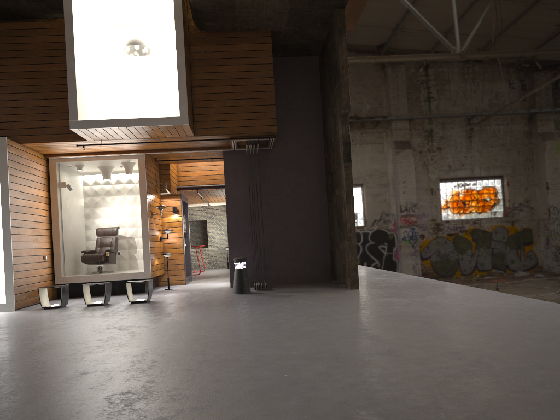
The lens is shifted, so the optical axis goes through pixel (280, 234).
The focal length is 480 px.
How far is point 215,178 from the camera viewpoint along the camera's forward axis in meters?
13.7

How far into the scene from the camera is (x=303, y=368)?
3.60m

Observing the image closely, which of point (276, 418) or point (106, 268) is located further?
point (106, 268)

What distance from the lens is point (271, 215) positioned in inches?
424

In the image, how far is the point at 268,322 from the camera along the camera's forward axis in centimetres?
577

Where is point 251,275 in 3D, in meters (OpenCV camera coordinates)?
(-0.64, 0.92, 10.72)

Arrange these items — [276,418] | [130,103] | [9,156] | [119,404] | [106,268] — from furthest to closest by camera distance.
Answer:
[106,268]
[130,103]
[9,156]
[119,404]
[276,418]

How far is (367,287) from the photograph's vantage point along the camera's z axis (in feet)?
29.8

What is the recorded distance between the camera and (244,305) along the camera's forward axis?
7.41m

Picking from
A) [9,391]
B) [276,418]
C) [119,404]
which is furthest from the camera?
[9,391]

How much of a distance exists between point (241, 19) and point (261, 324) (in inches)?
236

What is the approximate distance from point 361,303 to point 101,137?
18.5ft

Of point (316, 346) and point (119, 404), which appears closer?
point (119, 404)

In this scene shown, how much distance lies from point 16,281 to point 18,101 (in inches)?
132

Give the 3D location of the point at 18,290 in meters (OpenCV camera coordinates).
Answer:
(-4.71, 1.02, 8.71)

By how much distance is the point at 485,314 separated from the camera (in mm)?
5466

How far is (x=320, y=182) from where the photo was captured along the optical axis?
10.9 metres

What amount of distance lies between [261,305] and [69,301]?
469 centimetres

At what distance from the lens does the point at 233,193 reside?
35.2 ft

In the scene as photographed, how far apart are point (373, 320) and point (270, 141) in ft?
17.6

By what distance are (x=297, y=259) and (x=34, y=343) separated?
6346 millimetres

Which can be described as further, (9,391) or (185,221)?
(185,221)

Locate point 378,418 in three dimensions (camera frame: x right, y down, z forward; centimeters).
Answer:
(52, 96, 253)
